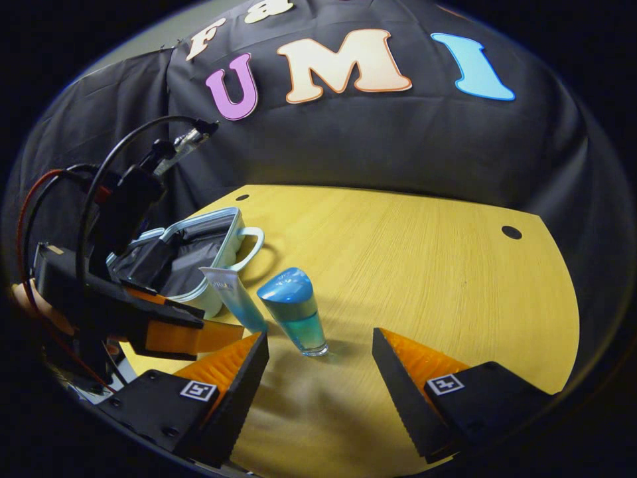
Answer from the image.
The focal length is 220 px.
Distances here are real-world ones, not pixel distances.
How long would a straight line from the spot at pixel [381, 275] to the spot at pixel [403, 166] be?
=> around 38.4cm
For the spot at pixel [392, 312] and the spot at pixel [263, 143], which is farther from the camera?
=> the spot at pixel [263, 143]
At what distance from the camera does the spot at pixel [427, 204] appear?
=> around 51.1cm
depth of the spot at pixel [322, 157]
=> around 62.2cm
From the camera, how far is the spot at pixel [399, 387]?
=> around 8.0cm
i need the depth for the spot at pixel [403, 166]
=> around 53.4cm
